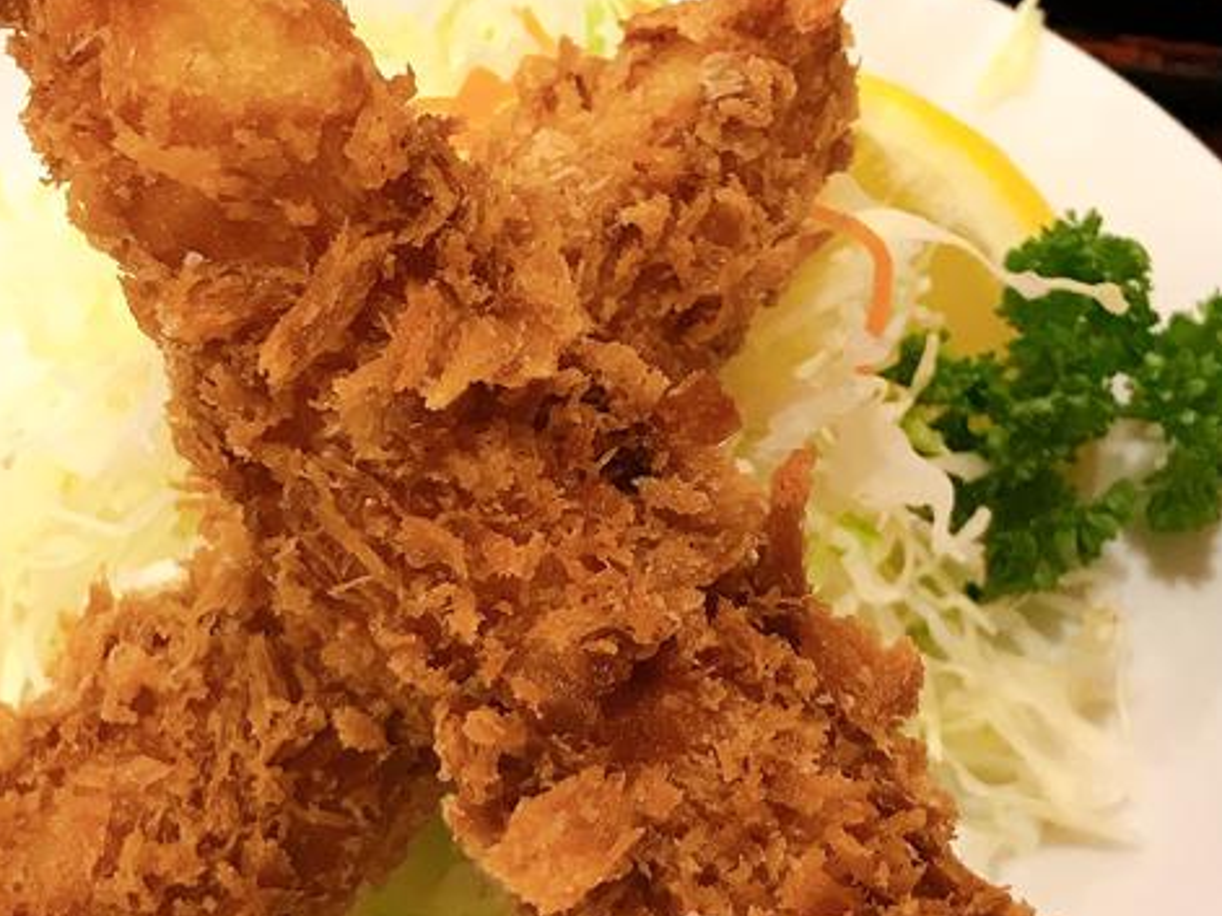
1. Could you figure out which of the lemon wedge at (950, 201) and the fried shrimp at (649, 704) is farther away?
the lemon wedge
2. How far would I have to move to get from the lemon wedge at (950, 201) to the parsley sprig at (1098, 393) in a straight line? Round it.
3 centimetres
